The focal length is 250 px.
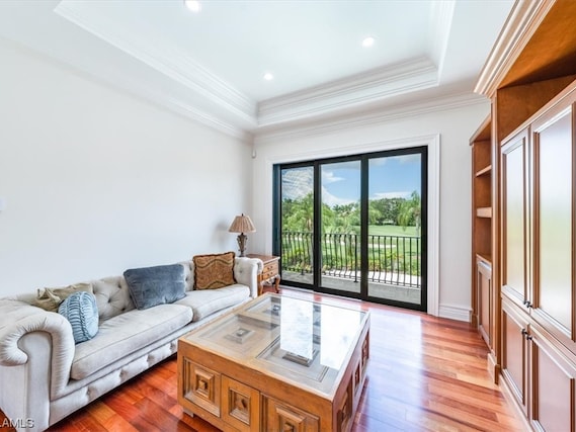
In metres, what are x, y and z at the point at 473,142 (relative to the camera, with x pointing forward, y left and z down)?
(2.81, -2.09, -0.83)

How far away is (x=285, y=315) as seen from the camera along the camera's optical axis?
2.18m

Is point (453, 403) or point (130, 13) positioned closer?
point (453, 403)

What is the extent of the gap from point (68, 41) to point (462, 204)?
422 centimetres

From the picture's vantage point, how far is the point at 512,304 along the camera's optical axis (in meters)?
1.68

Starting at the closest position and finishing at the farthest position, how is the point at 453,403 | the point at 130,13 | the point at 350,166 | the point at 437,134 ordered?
1. the point at 453,403
2. the point at 130,13
3. the point at 437,134
4. the point at 350,166

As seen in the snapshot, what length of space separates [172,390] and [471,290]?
3.23m

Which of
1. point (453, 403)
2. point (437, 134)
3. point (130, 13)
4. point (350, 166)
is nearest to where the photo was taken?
point (453, 403)

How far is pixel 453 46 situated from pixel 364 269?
276 cm

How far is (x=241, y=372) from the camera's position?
1.40m

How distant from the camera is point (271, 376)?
1316mm

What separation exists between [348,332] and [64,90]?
3194 millimetres

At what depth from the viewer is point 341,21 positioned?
225cm

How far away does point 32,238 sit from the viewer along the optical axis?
2.11m

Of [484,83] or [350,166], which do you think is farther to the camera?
[350,166]

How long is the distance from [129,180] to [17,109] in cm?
96

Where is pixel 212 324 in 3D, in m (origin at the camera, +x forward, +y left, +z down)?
(1.93, 0.58, 0.83)

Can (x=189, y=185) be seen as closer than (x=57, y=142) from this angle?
No

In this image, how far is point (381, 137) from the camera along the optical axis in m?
3.47

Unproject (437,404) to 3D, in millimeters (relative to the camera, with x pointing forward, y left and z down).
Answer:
(1701, -1020, 1280)

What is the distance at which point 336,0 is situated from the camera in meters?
2.03

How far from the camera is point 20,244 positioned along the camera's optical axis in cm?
205

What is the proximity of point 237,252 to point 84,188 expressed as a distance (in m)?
2.35
